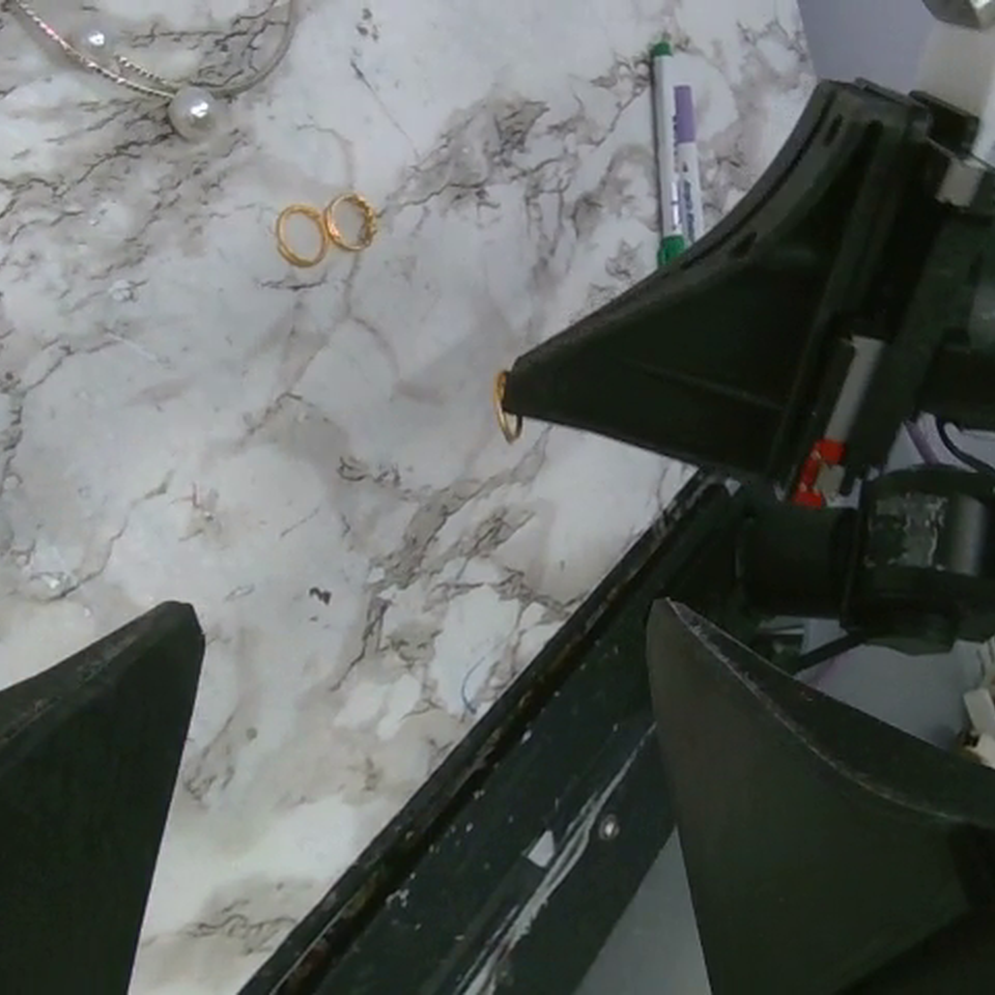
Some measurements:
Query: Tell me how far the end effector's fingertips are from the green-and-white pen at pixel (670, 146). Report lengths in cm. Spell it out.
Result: forty centimetres
